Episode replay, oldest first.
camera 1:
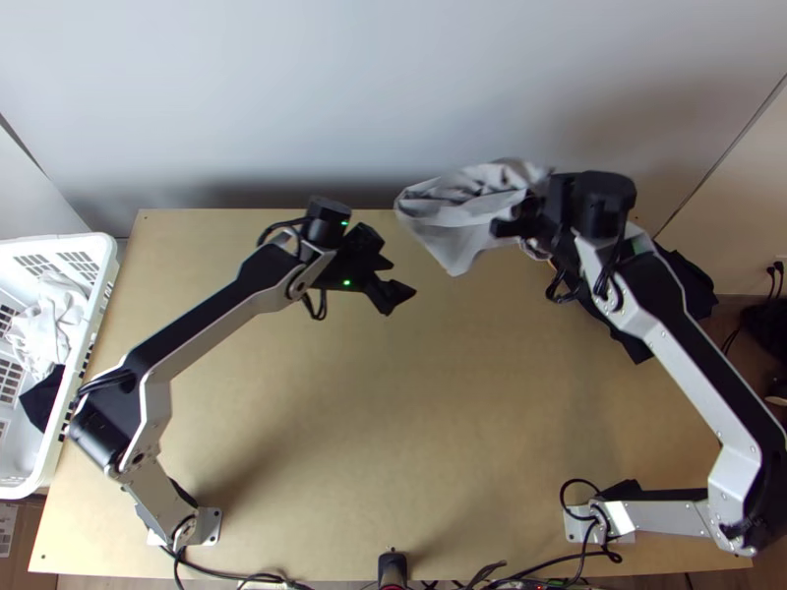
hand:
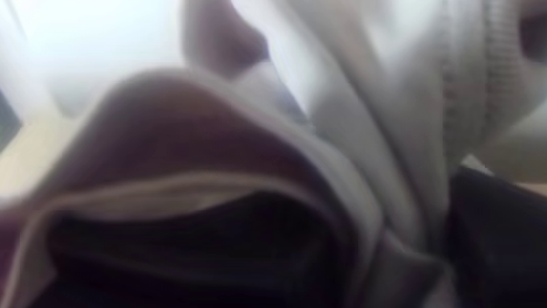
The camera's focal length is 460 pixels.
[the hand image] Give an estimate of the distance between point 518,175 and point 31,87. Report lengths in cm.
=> 133.0cm
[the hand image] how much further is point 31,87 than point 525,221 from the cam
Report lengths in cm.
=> 121.8cm
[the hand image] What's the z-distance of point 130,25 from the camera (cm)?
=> 81.5cm
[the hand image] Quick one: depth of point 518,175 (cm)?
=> 66.7cm
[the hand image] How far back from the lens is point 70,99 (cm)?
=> 117.3cm
